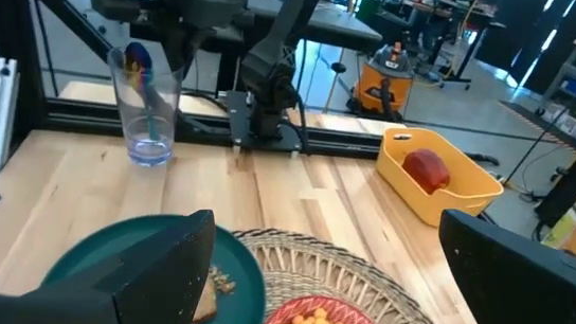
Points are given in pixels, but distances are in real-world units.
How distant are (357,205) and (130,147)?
1.168ft

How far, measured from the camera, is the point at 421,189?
21.55 inches

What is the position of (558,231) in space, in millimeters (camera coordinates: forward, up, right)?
(331, -70, 273)

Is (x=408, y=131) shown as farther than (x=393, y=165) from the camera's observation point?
Yes

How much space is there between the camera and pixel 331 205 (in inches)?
21.30

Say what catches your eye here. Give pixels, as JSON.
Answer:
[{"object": "clear cup", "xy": [148, 120]}]

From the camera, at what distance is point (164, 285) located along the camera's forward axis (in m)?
0.073

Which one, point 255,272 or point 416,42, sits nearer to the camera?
point 255,272

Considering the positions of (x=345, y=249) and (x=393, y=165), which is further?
(x=393, y=165)

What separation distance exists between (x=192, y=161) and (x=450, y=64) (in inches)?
186.83

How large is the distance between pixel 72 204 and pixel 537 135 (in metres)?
4.568

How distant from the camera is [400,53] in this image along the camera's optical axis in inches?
116.20

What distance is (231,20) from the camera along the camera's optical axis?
38.1 cm

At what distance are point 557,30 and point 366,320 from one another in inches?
223.87

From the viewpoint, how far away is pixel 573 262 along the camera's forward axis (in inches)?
2.68

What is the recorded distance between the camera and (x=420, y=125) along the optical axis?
10.203ft

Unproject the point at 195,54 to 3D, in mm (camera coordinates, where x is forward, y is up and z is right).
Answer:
(439, 137, -118)

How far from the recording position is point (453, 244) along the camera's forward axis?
3.85 inches
